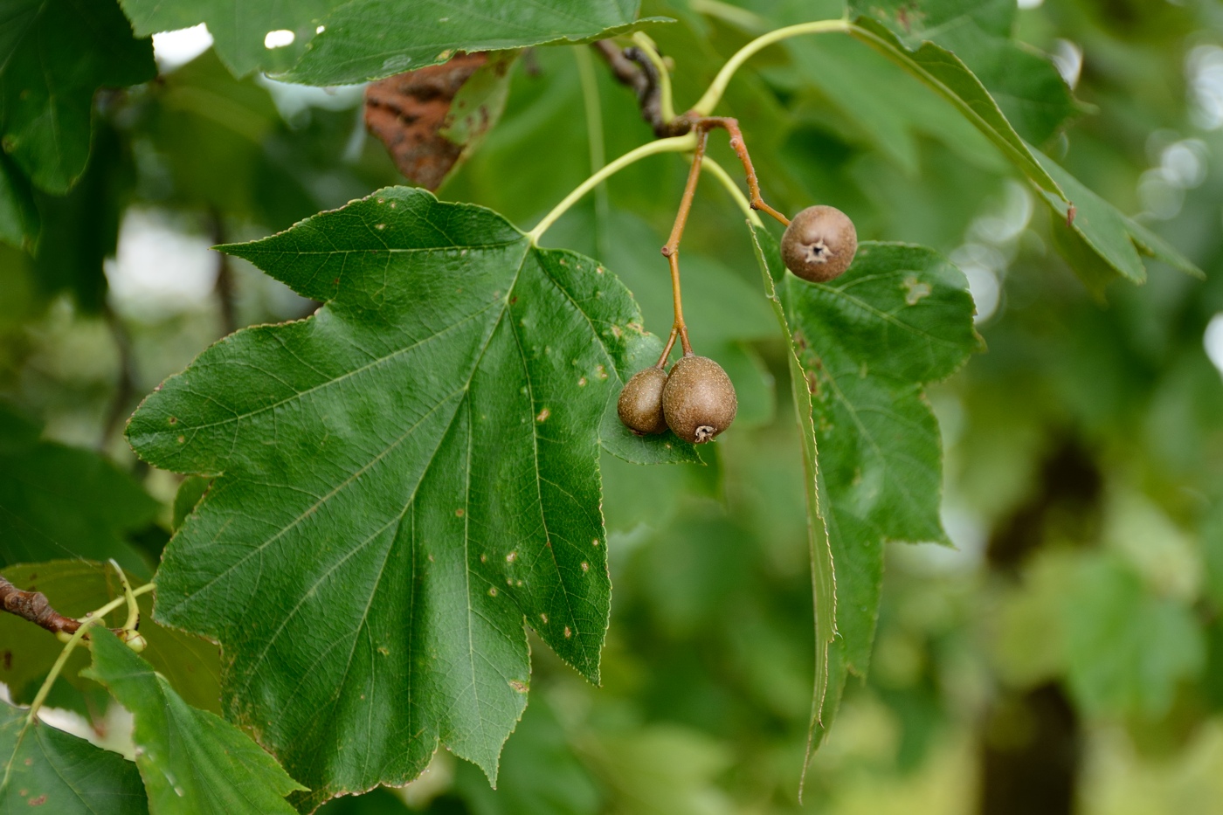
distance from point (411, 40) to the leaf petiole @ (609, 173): 3.9 cm
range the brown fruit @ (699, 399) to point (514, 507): 3.6 cm
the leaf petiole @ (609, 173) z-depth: 22.8 cm
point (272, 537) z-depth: 20.6 cm
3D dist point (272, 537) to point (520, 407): 4.4 cm
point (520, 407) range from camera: 21.5 cm
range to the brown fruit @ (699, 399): 19.7 cm
